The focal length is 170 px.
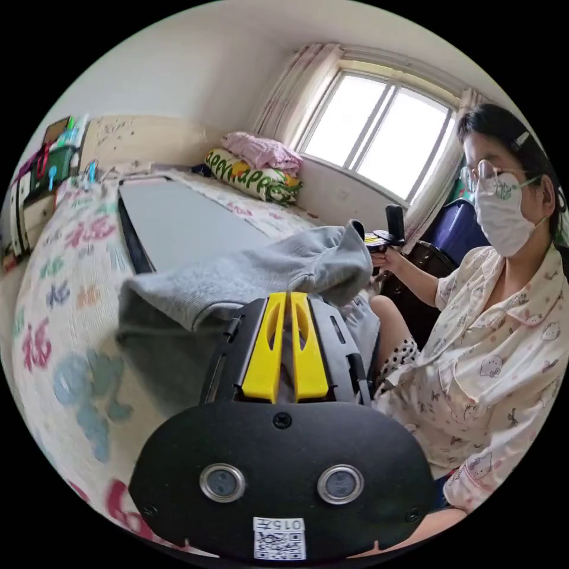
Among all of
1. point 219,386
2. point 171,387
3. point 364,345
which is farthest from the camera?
point 364,345

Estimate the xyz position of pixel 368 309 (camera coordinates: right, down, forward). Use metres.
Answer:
(0.287, 0.066, 0.532)

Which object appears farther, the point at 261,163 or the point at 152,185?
the point at 261,163

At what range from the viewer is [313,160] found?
134.6cm

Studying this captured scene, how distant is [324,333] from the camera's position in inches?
3.40

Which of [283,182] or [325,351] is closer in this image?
[325,351]

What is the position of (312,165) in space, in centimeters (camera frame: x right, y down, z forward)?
(26.0, -124.3, 137.8)

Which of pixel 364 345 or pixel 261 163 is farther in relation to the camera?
pixel 261 163

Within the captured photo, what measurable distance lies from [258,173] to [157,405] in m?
1.49

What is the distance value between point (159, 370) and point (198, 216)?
1.887 feet

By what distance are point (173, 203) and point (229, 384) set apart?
0.82 metres

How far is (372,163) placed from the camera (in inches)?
49.86

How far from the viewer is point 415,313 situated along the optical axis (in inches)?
27.88

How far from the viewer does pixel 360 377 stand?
0.212 feet

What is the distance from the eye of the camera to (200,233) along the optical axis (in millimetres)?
468

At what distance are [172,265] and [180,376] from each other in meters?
0.25

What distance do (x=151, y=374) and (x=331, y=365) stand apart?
0.24 metres

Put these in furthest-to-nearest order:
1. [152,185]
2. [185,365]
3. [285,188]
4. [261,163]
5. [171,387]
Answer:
[285,188] > [261,163] > [152,185] > [185,365] > [171,387]

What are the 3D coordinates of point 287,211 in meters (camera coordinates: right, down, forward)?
(0.010, -0.671, 1.322)

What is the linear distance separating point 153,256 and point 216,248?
0.18 meters

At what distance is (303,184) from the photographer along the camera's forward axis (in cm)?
151.0

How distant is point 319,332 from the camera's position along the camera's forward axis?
0.09 metres

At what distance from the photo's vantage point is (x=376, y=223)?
1288mm
